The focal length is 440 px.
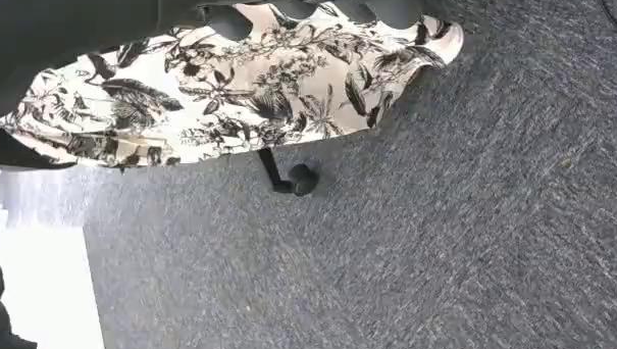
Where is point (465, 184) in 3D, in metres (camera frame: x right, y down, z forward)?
(0.162, 0.010, 0.452)

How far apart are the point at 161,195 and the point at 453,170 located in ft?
2.647

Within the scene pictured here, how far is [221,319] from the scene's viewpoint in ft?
2.742

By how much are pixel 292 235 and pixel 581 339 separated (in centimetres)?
39.9

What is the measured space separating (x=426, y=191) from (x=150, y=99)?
0.303m

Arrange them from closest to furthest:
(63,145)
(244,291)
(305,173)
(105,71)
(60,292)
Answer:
(105,71) → (63,145) → (305,173) → (244,291) → (60,292)

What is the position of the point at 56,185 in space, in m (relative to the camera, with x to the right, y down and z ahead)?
(-0.938, 0.039, 1.622)

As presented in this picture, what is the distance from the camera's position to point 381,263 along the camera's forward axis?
0.538 m

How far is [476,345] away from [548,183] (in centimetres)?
17.8

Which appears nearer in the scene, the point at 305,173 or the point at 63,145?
the point at 63,145

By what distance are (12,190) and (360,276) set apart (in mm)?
1929

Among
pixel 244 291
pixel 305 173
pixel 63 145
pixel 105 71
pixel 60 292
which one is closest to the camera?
pixel 105 71

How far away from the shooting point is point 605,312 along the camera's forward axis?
1.170 ft

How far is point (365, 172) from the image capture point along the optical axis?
0.558 m

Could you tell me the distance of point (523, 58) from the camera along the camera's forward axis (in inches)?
15.92

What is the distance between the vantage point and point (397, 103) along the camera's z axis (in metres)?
0.517

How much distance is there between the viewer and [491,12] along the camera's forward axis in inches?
16.90

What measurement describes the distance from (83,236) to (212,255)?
990mm

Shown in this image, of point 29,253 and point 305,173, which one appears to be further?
point 29,253

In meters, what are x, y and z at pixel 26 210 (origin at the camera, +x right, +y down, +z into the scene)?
(-1.133, 0.145, 1.750)

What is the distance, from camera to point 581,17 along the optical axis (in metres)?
0.365

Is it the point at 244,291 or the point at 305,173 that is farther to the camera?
the point at 244,291

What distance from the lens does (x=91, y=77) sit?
34.9 cm
